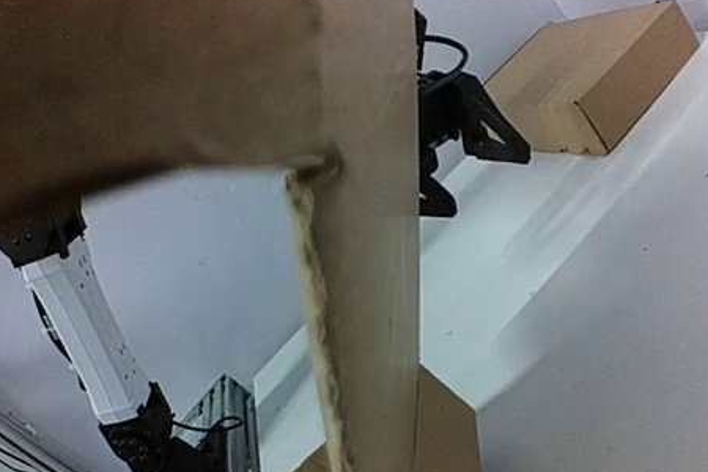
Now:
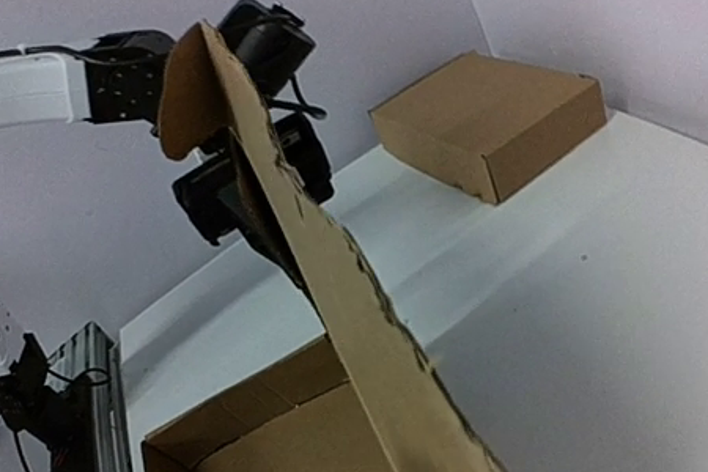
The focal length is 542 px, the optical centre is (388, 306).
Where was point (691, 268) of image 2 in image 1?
out of view
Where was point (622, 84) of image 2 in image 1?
[703, 1]
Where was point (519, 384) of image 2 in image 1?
[664, 326]
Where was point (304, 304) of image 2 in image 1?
[425, 306]
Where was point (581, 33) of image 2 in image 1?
out of view
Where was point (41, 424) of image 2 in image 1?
[170, 471]
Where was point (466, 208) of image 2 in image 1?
[575, 170]
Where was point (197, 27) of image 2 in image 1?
moved
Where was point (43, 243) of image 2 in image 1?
[160, 301]
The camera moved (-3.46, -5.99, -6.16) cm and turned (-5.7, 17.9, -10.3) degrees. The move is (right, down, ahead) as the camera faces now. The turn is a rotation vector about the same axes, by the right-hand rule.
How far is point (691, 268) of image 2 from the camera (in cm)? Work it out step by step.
In image 1: out of view, so can't triangulate
Estimated depth ≈ 40.8 cm
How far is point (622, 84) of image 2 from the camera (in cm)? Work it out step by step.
In image 1: (703, 1)
Lens distortion: too large to triangulate
Estimated depth ≈ 59.1 cm
